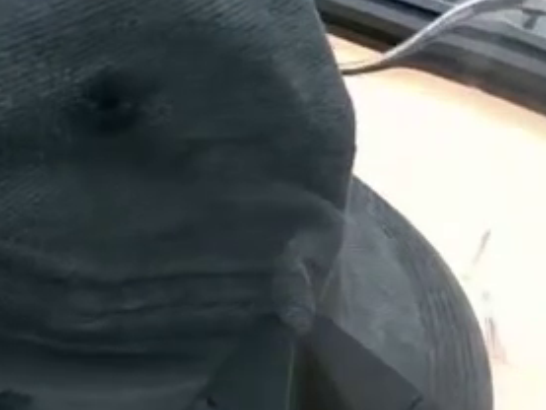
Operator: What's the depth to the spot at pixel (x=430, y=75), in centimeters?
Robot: About 28.5 cm
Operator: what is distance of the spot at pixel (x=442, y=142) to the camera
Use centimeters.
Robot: About 26.7 cm
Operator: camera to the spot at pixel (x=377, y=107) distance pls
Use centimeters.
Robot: About 27.9 cm
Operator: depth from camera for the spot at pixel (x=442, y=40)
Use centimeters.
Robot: About 28.4 cm
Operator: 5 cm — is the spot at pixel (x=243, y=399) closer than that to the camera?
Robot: No
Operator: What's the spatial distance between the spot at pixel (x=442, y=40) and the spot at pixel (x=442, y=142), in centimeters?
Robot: About 4.9 cm
